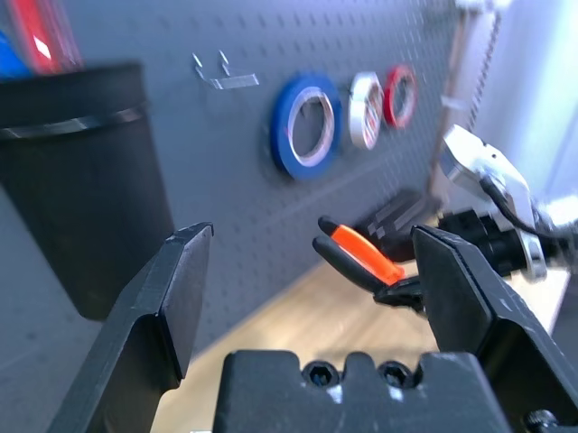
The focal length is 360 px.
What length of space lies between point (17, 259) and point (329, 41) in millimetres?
351

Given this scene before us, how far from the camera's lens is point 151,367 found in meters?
0.082

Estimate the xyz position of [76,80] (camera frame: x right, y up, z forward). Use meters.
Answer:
(-0.079, 0.051, 0.133)

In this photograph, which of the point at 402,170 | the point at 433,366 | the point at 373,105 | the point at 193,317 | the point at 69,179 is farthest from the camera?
the point at 402,170

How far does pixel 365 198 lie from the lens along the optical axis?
1.875ft

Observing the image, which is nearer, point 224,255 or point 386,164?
point 224,255

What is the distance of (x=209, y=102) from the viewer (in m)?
0.300

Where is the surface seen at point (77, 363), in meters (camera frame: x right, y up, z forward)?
(-0.169, -0.120, 0.284)

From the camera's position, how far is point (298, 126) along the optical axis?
1.289 ft

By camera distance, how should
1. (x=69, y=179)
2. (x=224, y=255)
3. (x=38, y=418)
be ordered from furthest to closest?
1. (x=224, y=255)
2. (x=38, y=418)
3. (x=69, y=179)

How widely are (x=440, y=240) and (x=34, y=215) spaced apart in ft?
0.547

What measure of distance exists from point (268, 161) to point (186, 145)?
10.3cm

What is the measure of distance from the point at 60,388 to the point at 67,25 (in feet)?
0.871

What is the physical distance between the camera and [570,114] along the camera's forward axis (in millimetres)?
733

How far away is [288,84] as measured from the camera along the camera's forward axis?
362 millimetres

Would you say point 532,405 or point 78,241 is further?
point 78,241

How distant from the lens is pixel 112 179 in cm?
15.5

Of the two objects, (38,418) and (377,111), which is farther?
(377,111)

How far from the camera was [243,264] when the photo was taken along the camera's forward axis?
15.66 inches

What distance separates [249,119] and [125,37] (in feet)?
0.424

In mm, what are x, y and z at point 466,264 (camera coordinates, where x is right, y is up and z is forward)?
(46, -13, 91)

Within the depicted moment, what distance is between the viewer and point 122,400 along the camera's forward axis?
69mm

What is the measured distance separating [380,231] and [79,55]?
0.453m
